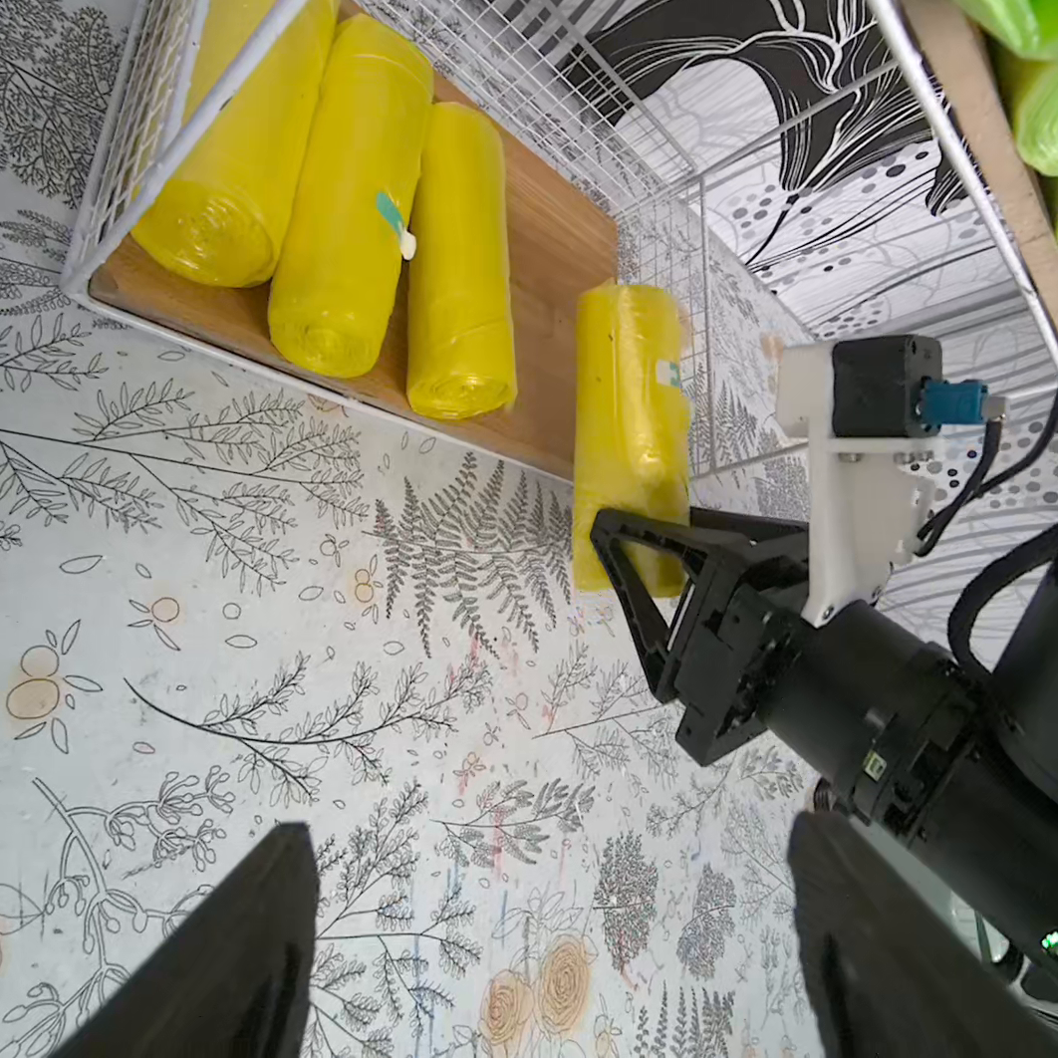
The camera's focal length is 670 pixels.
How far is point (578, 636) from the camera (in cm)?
38.6
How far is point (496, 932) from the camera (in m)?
0.31
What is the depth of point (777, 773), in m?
0.53
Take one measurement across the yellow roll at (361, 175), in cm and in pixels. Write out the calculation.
Real span ≈ 14.3 cm
Edge pixels: (314, 371), (396, 33)
Span in the image = sqrt((396 - 314)^2 + (371 - 33)^2) = 348 px
